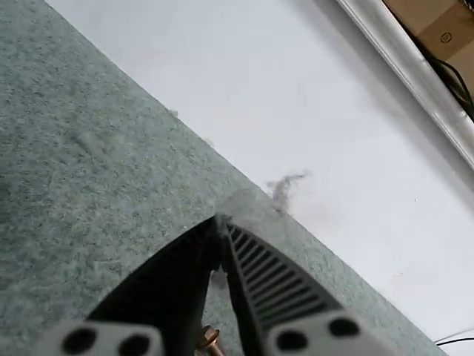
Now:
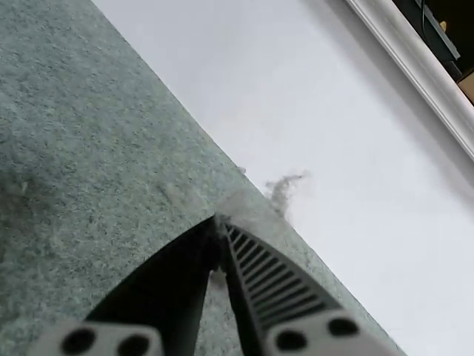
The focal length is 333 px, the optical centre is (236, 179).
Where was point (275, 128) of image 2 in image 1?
[197, 62]
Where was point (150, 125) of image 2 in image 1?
[47, 69]
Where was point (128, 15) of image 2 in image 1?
out of view
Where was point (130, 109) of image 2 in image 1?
[18, 52]
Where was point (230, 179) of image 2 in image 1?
[156, 123]
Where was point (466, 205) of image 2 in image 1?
[391, 120]
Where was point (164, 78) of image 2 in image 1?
[62, 15]
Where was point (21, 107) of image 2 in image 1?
out of view
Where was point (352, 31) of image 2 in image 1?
out of view
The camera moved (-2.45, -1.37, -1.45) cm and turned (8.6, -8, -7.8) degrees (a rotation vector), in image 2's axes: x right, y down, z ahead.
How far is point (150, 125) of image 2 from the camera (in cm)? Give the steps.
Same point in image 1: (47, 69)
Lens distortion: small
Without the rotation = (47, 69) rotated by (-8.6, 8, 7.8) degrees = (122, 108)
Disparity in x = 122 − 150 = -28 px
Pixels from centre = 122 − 236 = -114 px
Depth = (focal length × move right − pixels from centre × move ahead) / disparity = (333 × (-2.45) − (-114) × (-1.45)) / (-28) = (-815.85 − 165.3) / (-28) = -981.15 / (-28) = 35.0 cm
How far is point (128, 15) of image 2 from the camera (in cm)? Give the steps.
Same point in image 1: out of view, so can't triangulate
Depth by eye ≈ 43.4 cm
